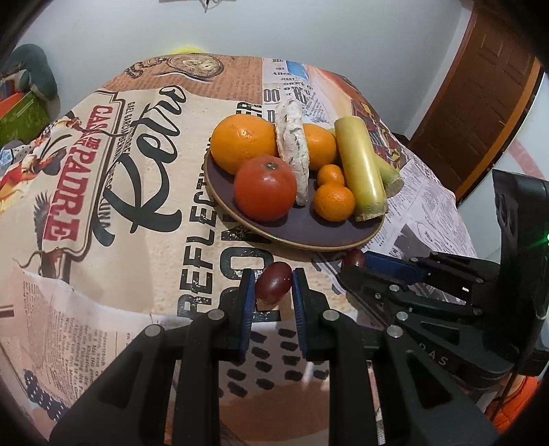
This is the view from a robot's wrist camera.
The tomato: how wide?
4.5 centimetres.
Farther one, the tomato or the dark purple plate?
The dark purple plate.
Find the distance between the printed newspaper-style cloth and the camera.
16.4 centimetres.
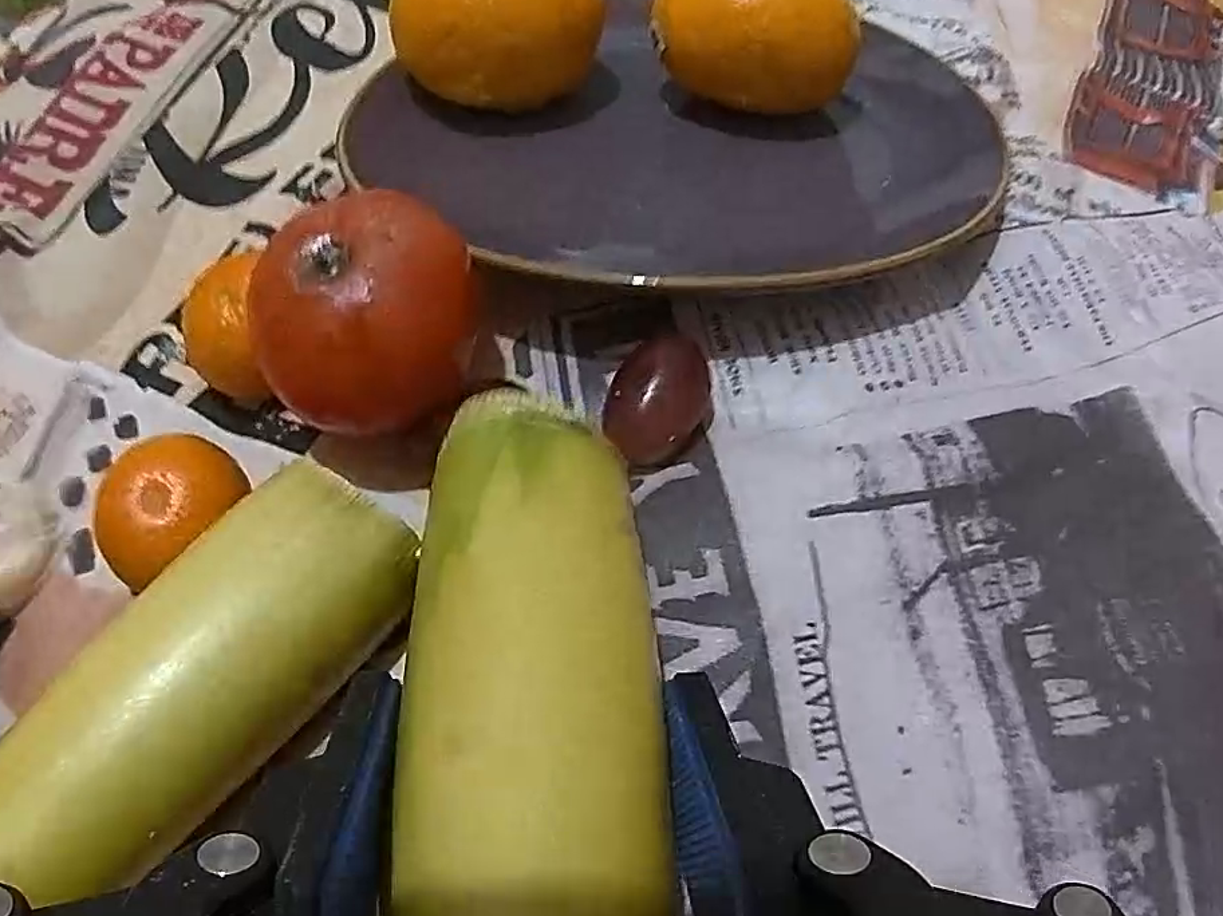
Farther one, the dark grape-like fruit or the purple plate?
The purple plate.
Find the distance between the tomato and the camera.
14.6 centimetres.
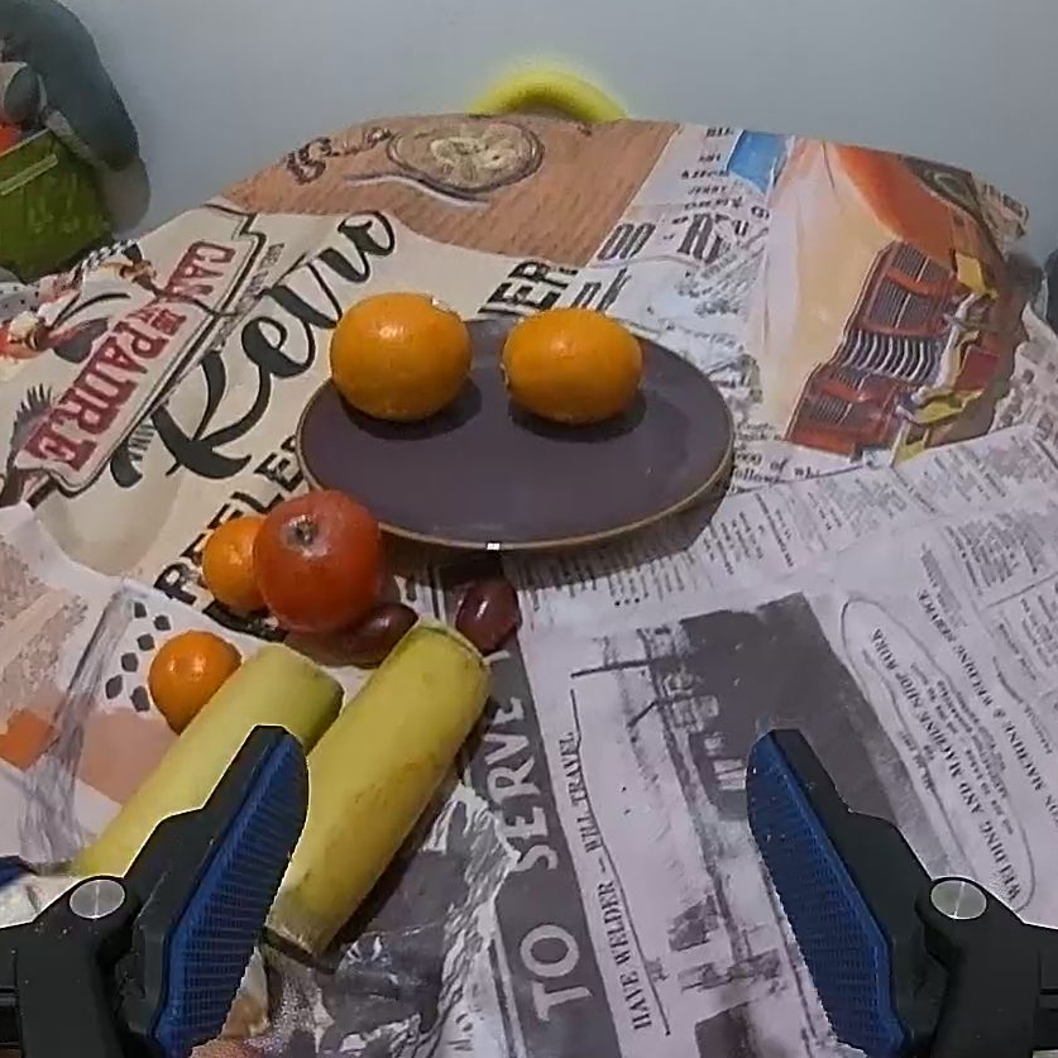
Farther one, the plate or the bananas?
The plate.
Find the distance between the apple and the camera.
25.4 centimetres.
